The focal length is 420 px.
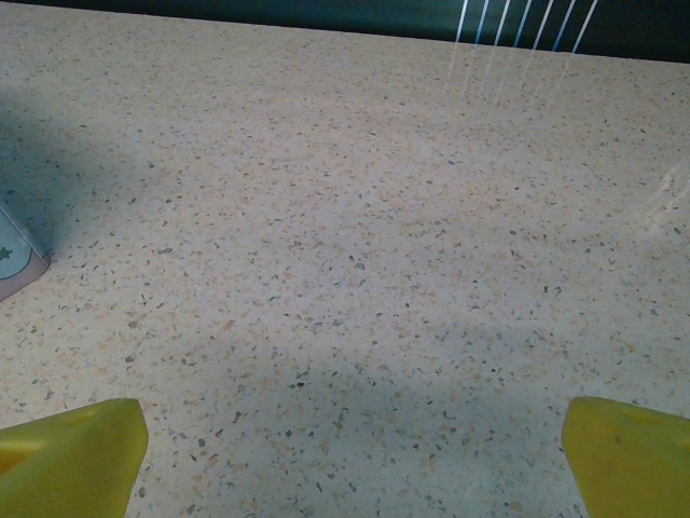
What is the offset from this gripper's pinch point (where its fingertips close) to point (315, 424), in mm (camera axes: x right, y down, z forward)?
(-14, 29, 73)

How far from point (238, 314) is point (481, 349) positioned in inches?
4.42

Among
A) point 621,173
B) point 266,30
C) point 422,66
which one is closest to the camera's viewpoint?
point 621,173

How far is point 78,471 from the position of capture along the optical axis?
73 millimetres

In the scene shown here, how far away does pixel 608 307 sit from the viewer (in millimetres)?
207

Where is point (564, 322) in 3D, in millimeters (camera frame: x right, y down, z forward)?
(104, 28, 201)

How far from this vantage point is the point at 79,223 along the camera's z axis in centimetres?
22.8

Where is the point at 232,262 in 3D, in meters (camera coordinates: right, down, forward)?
(-0.058, 0.000, 0.216)

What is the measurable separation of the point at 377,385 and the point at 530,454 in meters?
0.064

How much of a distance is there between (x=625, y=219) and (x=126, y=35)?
16.69 inches

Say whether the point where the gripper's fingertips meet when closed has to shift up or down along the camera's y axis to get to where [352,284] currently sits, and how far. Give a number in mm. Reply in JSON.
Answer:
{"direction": "up", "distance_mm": 24}

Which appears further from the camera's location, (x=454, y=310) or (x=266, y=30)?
(x=266, y=30)

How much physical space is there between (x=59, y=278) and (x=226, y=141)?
131mm

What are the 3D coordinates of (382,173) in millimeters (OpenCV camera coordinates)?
(22, -57, 265)

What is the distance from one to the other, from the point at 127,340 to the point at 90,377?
2.0 centimetres

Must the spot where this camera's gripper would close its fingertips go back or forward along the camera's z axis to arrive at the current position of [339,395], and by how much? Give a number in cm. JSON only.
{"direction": "forward", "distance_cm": 8.1}

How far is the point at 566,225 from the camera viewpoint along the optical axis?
0.243 m

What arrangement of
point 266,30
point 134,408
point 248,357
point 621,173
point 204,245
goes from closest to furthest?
point 134,408 → point 248,357 → point 204,245 → point 621,173 → point 266,30

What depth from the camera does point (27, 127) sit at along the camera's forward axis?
0.282 meters

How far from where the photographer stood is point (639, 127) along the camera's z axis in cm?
31.2

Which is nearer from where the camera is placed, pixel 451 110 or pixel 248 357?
pixel 248 357

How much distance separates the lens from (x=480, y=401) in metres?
0.175

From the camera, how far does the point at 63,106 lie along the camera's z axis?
0.299 m

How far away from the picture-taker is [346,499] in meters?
0.150

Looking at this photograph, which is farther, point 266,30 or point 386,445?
point 266,30

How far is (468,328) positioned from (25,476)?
170 mm

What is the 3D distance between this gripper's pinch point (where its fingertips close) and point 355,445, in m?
0.078
